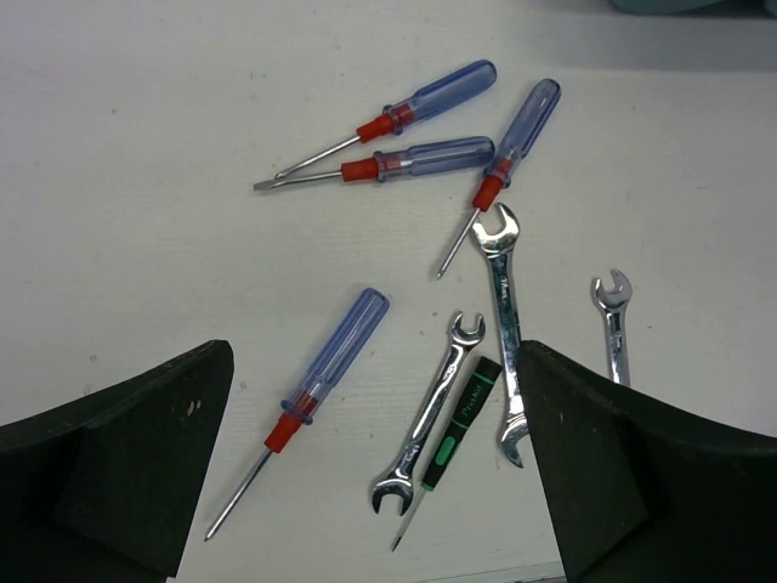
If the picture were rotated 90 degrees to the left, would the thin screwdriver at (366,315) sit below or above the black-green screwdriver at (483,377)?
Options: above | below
below
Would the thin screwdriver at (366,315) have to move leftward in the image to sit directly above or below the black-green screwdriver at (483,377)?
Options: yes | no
no
